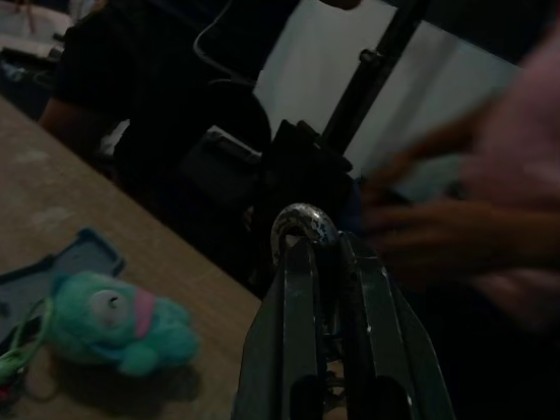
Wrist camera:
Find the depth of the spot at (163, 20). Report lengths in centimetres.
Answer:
83.8cm.
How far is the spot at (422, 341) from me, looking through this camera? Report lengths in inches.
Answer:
2.9in.
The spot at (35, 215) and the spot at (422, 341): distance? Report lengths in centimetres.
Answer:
38.1cm.
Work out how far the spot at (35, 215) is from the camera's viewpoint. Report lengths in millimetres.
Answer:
367mm.
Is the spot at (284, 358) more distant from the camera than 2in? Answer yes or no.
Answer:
Yes.
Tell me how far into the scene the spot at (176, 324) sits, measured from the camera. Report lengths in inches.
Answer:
11.0in.
